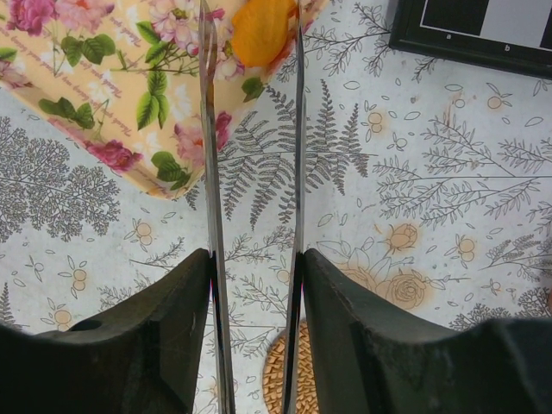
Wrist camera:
how far away is point (304,222) from point (379,158)
Measure in inches. Tell me briefly.

The distance is about 3 inches.

Give the depth of point (304,222) relative to the camera. Measure in inches. Tell me briefly.

I'd say 10 inches.

Say the depth of point (533,297). Measure in inches. Tell me briefly.

Around 11 inches.

Who's farther from the camera here, point (486,342) or point (379,158)? Tell me briefly.

Point (379,158) is more distant.

depth from camera for point (392,221)
Measure in inches. Tell me briefly.

Looks like 10 inches.

how far point (486,342) from point (533,297)
Measure in inches. Tell me briefly.

It comes to 11 inches.

please estimate depth for point (76,97)
Measure in inches. Tell me briefly.

I'd estimate 10 inches.

From where this photo was taken, how far away is point (247,387), in inches? Tell me briefly.

It's 11 inches away.

